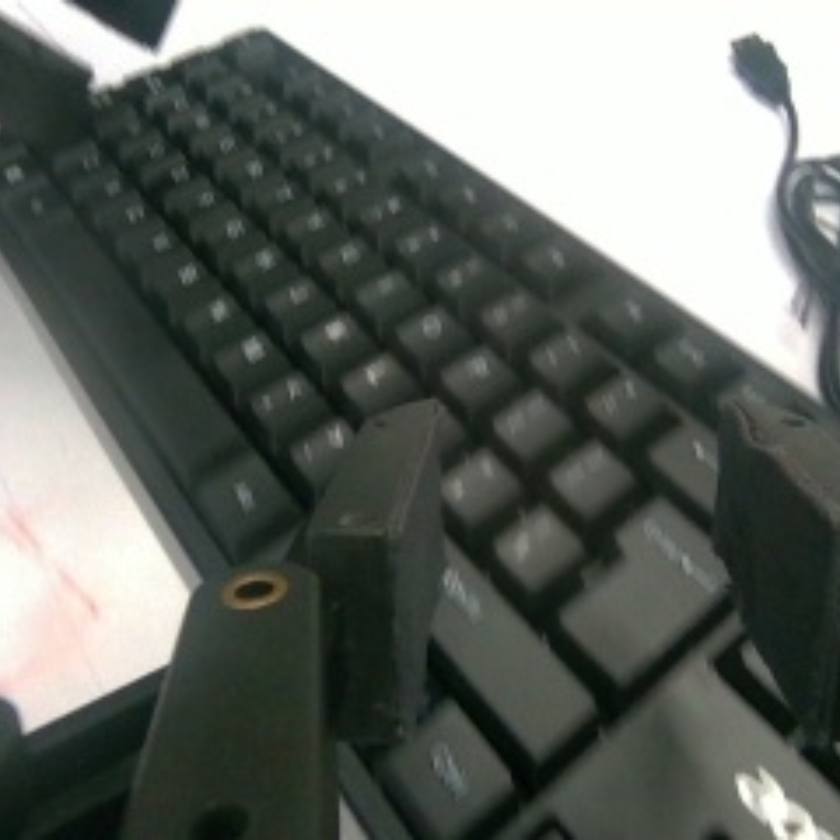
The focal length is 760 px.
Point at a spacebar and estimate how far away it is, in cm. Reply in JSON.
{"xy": [190, 432], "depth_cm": 17.3}
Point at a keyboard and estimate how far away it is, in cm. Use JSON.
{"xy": [285, 274], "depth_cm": 20.4}
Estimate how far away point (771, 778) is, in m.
0.12
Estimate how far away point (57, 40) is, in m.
0.34
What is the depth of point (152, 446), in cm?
17.5
